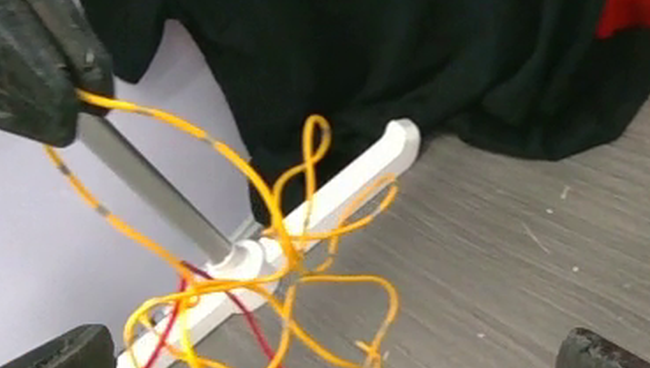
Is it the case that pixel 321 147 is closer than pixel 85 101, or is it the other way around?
pixel 85 101

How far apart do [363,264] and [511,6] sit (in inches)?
8.50

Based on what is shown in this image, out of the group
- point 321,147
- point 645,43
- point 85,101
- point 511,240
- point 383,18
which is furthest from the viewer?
point 321,147

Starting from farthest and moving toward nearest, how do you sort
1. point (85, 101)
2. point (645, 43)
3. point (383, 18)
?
point (383, 18) > point (645, 43) > point (85, 101)

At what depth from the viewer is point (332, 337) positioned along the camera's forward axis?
556 millimetres

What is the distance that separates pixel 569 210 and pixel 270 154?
0.280 m

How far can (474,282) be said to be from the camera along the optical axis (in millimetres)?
515

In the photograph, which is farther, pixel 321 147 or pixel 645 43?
pixel 321 147

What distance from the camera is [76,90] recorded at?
13.9 cm

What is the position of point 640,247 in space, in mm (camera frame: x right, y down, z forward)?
(194, 39, 461)

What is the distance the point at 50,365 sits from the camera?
0.119 m

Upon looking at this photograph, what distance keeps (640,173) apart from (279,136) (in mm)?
323

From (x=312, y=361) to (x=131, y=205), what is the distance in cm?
26.5

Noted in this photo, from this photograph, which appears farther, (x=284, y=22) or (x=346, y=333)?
(x=284, y=22)

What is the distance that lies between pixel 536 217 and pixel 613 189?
54 millimetres

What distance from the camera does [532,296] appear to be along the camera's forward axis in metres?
0.481

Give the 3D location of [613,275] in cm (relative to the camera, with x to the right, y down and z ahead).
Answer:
(17.7, 5.6, 45.9)

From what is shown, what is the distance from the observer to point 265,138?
28.00 inches

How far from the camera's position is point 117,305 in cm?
74.2

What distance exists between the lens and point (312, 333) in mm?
569

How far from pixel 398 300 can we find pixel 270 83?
236 millimetres

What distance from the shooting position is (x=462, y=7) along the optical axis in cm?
57.4

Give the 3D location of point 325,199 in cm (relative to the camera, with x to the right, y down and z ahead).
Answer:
(0.0, 1.4, 63.1)
